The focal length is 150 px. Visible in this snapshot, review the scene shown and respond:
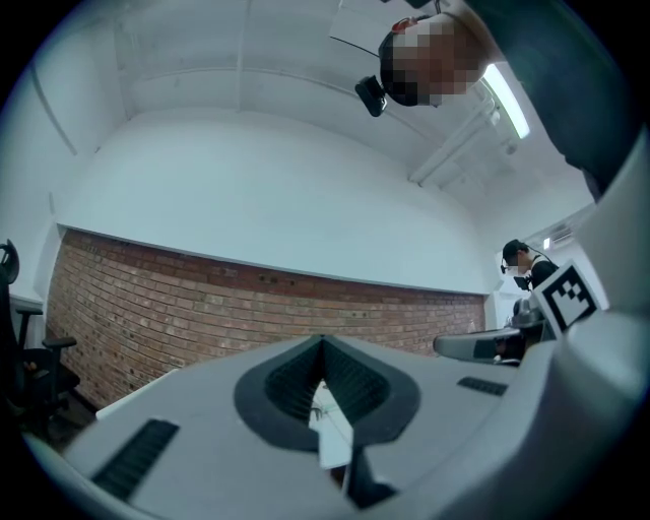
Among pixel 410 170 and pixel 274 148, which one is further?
pixel 410 170

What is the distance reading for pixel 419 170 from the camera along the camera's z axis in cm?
152.5

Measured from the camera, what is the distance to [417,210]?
4.885 feet

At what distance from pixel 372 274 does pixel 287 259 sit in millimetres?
561

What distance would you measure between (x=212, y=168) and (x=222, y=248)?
2.150 ft

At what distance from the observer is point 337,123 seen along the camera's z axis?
1391 mm

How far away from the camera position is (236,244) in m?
0.779

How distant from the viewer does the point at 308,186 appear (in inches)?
42.14

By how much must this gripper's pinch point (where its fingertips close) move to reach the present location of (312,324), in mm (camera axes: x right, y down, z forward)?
(-71, 350, 805)

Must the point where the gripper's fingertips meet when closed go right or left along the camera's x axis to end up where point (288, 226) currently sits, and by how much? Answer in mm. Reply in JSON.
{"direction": "left", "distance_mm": 213}

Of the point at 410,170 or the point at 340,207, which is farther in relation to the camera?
the point at 410,170

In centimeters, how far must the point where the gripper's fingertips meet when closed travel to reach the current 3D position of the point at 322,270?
78.9

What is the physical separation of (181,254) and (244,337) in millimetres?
659

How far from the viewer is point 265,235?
0.851m

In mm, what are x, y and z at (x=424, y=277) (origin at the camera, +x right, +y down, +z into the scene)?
(871, 152, 1171)

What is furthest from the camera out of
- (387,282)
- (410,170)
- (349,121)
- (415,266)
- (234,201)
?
(410,170)

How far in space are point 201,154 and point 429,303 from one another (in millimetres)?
2383

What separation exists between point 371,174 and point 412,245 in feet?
2.695

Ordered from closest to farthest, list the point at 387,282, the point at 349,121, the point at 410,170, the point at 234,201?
1. the point at 234,201
2. the point at 387,282
3. the point at 349,121
4. the point at 410,170

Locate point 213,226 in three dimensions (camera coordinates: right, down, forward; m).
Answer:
(-0.622, -0.190, 0.762)

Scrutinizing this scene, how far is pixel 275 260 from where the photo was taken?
82.6 cm

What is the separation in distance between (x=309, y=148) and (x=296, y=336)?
1.536 meters

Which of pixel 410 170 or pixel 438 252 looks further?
pixel 410 170

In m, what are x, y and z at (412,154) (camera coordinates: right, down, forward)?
(1.213, -1.416, 1.643)

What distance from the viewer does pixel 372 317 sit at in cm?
106.3

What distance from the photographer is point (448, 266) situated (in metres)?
1.372

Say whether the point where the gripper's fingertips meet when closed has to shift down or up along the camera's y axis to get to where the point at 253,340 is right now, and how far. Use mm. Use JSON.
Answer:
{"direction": "down", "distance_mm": 408}
